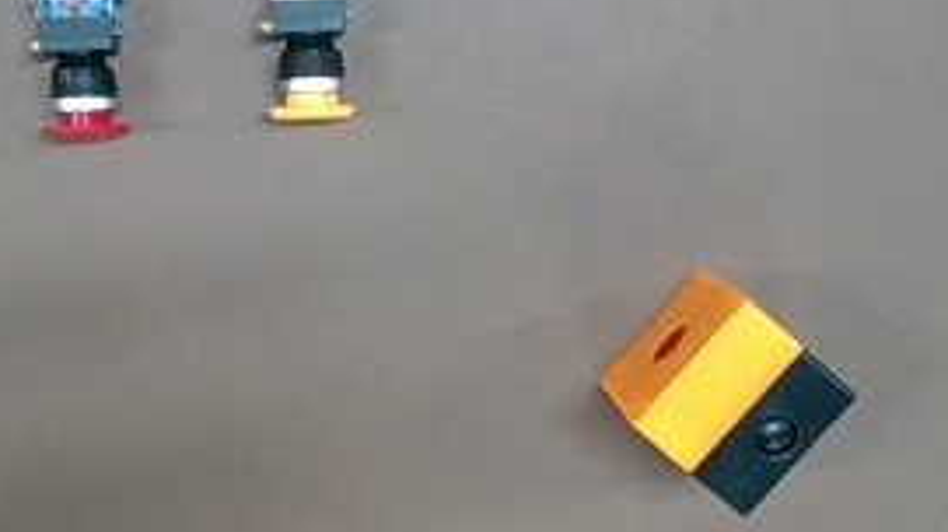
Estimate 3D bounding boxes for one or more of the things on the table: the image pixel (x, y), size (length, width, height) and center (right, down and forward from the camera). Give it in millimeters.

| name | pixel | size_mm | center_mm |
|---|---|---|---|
| orange and black block | [711, 379] | [74, 71, 76] | [105, 50, 617] |

